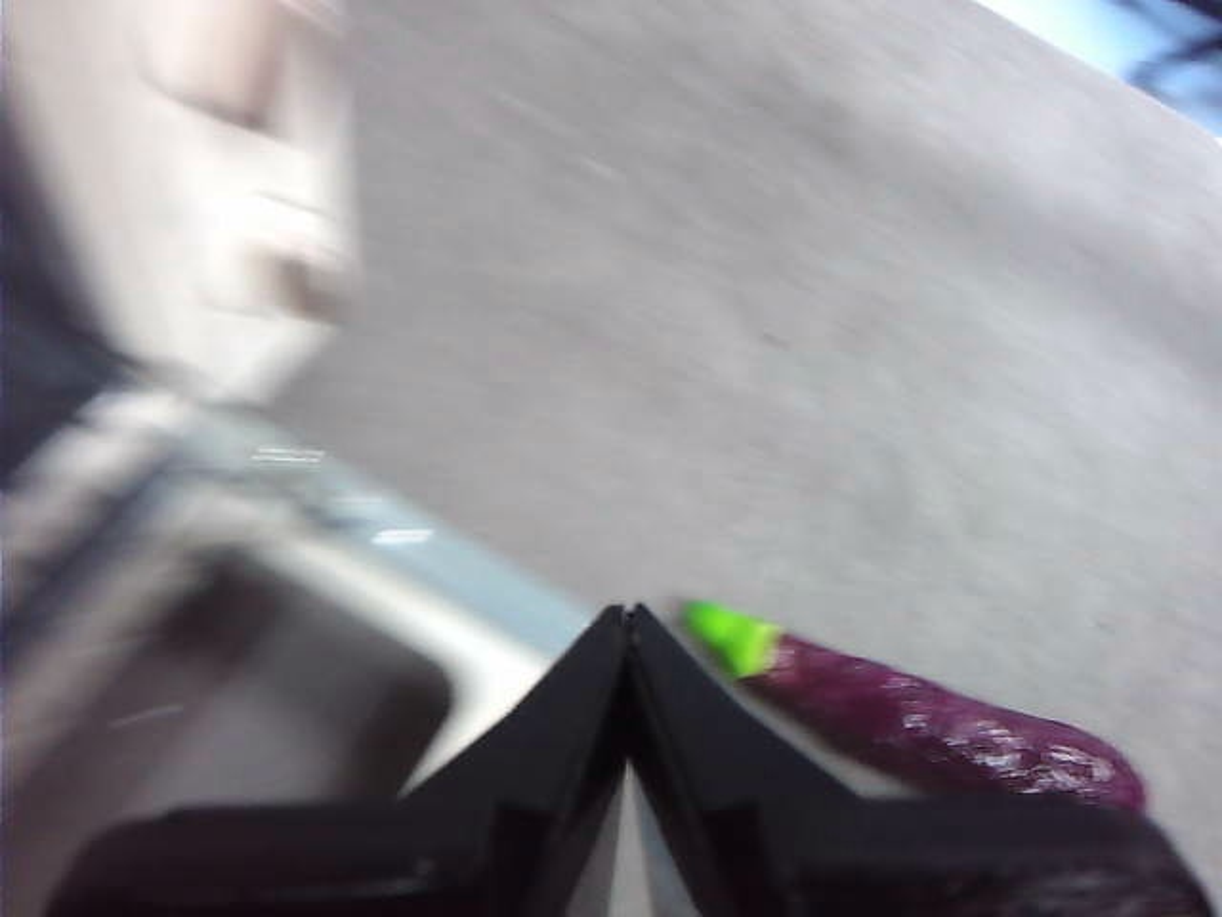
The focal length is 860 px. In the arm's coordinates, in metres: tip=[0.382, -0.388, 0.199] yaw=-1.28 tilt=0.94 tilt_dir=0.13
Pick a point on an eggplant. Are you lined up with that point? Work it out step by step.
Eggplant: at (936, 736)
Where the gripper would land if lowered straight down: (508, 861)
Error right in the image: about 0.141 m
Error up in the image: about 0.039 m
Image right, in the arm's axes = (cos(yaw), sin(yaw)) = (cos(-1.28), sin(-1.28)) = (0.287, -0.958)
Image up, in the arm's axes = (-sin(yaw), cos(yaw)) = (0.958, 0.287)
Move = error right * image right + error up * image up = 0.141 * (0.287, -0.958) + 0.039 * (0.958, 0.287) = (0.078, -0.124) m
Goal = tip + move = (0.382, -0.388) + (0.078, -0.124) = (0.460, -0.512) m
Distance to move = sqrt(0.078^2 + (-0.124)^2) = 0.146 m
Lined up (within 0.02 m)? 0.146 >= 0.02, so no
